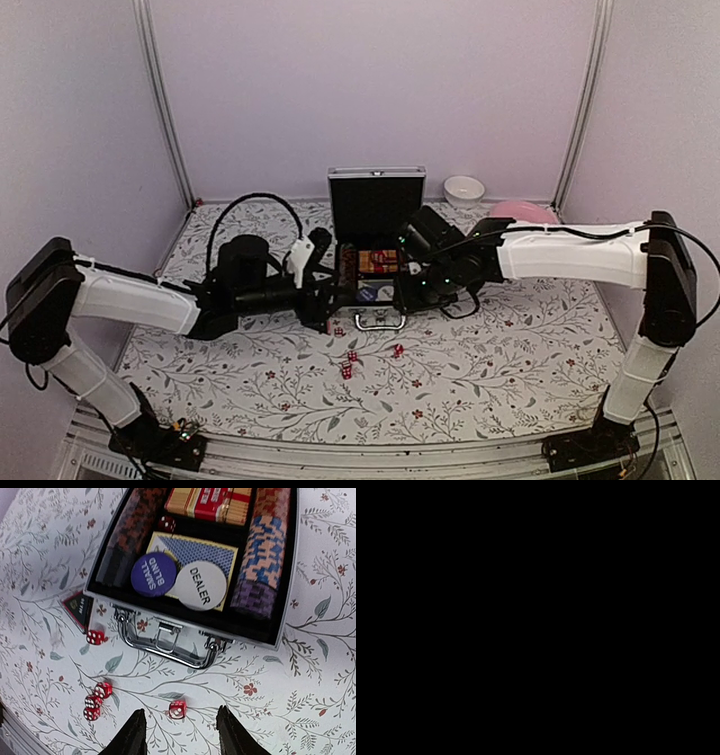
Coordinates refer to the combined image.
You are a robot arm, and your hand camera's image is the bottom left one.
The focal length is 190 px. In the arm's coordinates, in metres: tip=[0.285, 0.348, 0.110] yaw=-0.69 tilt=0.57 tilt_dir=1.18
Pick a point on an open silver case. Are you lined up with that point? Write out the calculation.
Open silver case: pixel (250, 638)
Going straight down, the gripper lands at: (199, 680)
Gap right in the picture ≈ 0.048 m
Gap up in the picture ≈ 0.041 m
Picture right, in the arm's axes = (cos(yaw), sin(yaw)) = (cos(-0.69), sin(-0.69)) = (0.771, -0.637)
Picture up, in the arm's axes = (-sin(yaw), cos(yaw)) = (0.637, 0.771)
Move = gap right * picture right + gap up * picture up = 0.048 * (0.771, -0.637) + 0.041 * (0.637, 0.771) = (0.063, 0.001) m
Goal = tip + move = (0.285, 0.348) + (0.063, 0.001) = (0.348, 0.349) m
Length of the move = sqrt(0.063^2 + 0.001^2) = 0.063 m
Lined up (within 0.02 m)? 0.063 >= 0.02, so no
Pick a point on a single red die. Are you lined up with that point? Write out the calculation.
Single red die: pixel (178, 709)
Going straight down, the gripper lands at: (199, 680)
Gap right in the picture ≈ -0.021 m
Gap up in the picture ≈ -0.030 m
Picture right, in the arm's axes = (cos(yaw), sin(yaw)) = (cos(-0.69), sin(-0.69)) = (0.771, -0.637)
Picture up, in the arm's axes = (-sin(yaw), cos(yaw)) = (0.637, 0.771)
Move = gap right * picture right + gap up * picture up = -0.021 * (0.771, -0.637) + (-0.030) * (0.637, 0.771) = (-0.035, -0.010) m
Goal = tip + move = (0.285, 0.348) + (-0.035, -0.010) = (0.250, 0.338) m
Length of the move = sqrt((-0.035)^2 + (-0.010)^2) = 0.036 m
Lined up (within 0.02 m)? 0.036 >= 0.02, so no
